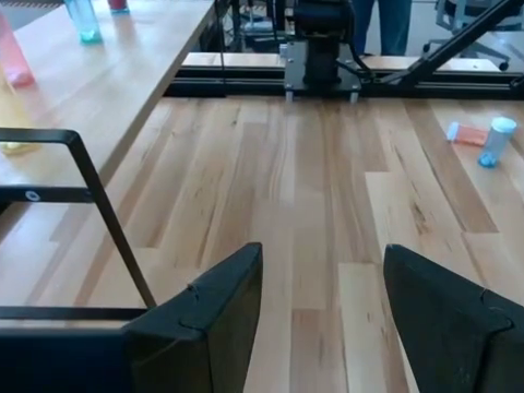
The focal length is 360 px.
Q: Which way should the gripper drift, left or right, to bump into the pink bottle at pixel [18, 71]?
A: Left
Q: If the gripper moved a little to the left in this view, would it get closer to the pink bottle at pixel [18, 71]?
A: Yes
